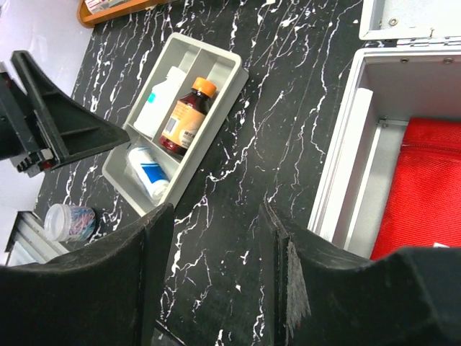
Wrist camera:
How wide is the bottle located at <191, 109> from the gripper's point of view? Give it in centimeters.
Around 3.7 centimeters, I'd say.
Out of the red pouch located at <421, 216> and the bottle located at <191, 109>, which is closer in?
That would be the red pouch.
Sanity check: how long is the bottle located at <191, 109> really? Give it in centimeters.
My estimate is 9.8 centimeters.
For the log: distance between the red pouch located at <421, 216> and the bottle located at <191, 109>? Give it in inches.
Straight line: 10.3 inches.
